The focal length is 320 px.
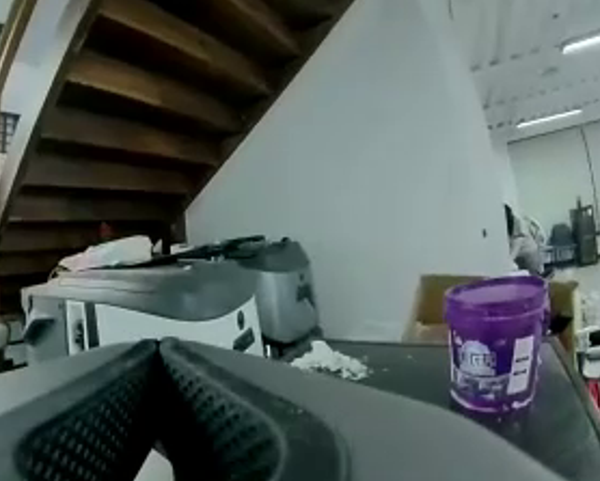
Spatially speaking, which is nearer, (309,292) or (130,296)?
(130,296)

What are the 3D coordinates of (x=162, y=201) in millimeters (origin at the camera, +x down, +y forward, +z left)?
(-248, 2031, 891)

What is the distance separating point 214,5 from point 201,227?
1.335m

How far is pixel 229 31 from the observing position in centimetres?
127.9

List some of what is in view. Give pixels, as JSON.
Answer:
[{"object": "tub", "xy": [491, 344]}]

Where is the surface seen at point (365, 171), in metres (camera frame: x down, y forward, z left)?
(-0.332, 1.685, -0.333)

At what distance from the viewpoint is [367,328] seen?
1750 millimetres

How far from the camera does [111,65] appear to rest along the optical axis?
981 millimetres

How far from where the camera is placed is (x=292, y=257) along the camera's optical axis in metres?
1.482

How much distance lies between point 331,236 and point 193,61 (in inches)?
43.03

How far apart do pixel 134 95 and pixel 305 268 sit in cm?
106.0

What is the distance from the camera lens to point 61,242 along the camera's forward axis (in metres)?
1.519

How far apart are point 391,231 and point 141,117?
52.36 inches

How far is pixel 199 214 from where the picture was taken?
203.4cm

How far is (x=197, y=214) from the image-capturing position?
2.044 metres

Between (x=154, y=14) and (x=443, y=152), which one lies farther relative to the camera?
(x=443, y=152)

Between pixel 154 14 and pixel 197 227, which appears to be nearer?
pixel 154 14

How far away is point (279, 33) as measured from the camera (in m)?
1.424
